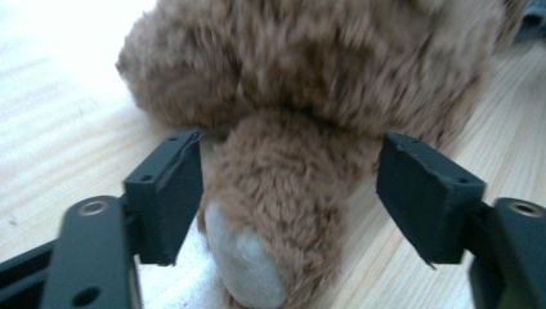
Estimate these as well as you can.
distance from camera to the surface at (x=497, y=138)? -> That's 207 millimetres.
Which has the larger distance to the camera, the surface at (x=138, y=148) or the surface at (x=348, y=103)? -> The surface at (x=138, y=148) lies farther out.
Depth of the surface at (x=179, y=155) from the viewer? -> That's 85 millimetres.
Which of the surface at (x=336, y=101) or the surface at (x=72, y=232) is the shorter distance from the camera? -> The surface at (x=72, y=232) sits closer.
is the camera less than 60 millimetres away from the surface at (x=294, y=227)
Yes or no? -> no
Kindly provide the distance between the surface at (x=138, y=148) and the surface at (x=497, y=138). -> I'd say 257 millimetres.
